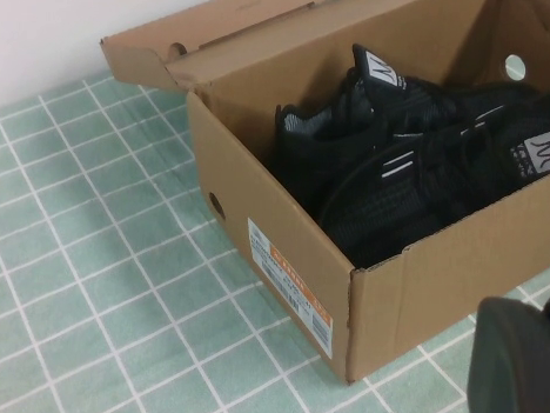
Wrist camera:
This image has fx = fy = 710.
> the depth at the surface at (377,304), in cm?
41.8
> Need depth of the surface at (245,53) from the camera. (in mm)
563
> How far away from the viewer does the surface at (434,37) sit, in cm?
62.7
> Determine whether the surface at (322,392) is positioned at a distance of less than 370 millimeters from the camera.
Nope.
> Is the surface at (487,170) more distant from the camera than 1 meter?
Nope.
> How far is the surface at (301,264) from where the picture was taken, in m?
0.447
